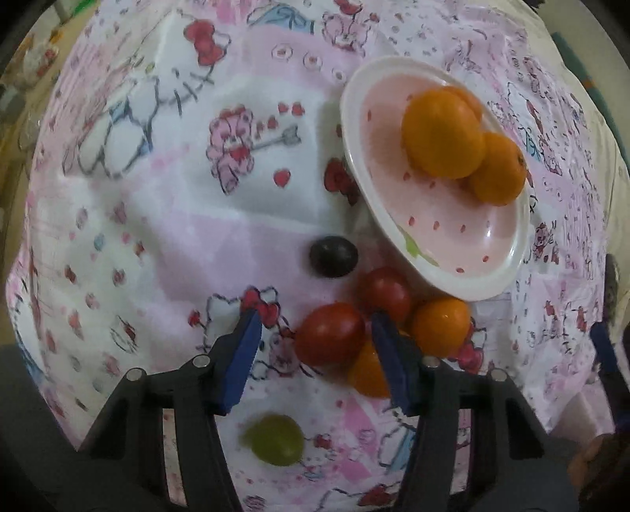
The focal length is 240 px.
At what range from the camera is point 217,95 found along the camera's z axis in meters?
0.114

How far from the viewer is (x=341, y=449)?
11.8cm

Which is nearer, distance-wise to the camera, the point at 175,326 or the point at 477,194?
the point at 175,326

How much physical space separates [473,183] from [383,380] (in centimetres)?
15.5

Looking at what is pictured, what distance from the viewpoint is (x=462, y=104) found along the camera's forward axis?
115 millimetres

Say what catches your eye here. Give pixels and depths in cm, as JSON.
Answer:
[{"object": "green grape", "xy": [274, 438], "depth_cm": 9.9}, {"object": "pink plate", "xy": [452, 232], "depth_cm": 16.3}, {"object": "dark grape", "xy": [333, 256], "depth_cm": 12.3}]

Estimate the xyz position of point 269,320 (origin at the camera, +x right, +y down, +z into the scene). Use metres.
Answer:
(-0.024, 0.035, 0.123)

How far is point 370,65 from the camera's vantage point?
0.129m

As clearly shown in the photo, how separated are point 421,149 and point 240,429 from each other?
7.80 inches

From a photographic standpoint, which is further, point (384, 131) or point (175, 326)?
point (384, 131)

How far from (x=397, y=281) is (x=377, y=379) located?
0.054 meters

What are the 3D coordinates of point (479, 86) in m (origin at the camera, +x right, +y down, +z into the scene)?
(0.189, -0.192, 0.183)

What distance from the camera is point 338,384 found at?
13.2 cm

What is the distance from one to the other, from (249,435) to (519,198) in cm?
28.7

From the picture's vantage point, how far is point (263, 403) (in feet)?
0.379

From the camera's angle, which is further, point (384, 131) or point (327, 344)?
point (384, 131)

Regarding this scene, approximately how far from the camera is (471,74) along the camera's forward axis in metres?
0.182

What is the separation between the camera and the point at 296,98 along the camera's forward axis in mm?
125
